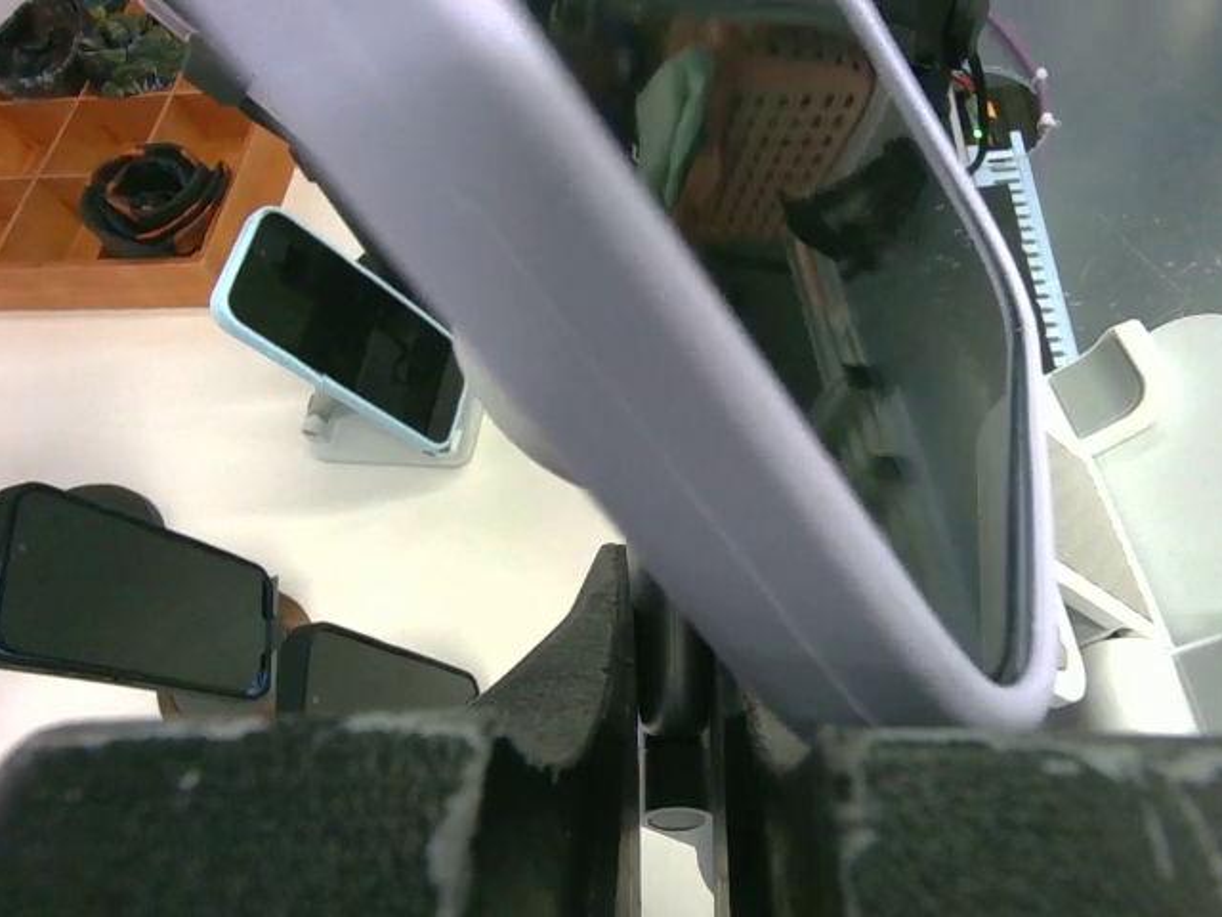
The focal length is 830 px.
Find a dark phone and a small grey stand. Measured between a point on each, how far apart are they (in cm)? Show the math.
Dark phone: pixel (312, 304), depth ≈ 42.6 cm
Small grey stand: pixel (344, 438), depth ≈ 53.2 cm
Gap across the image ≈ 7.2 cm
Depth gap = 53.2 − 42.6 = 10.6 cm
Distance = √(gap across the image² + depth gap²) = √(7.2² + 10.6²) = 12.8 cm
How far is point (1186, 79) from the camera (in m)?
0.582
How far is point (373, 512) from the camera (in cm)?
51.3
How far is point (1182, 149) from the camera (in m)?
0.555
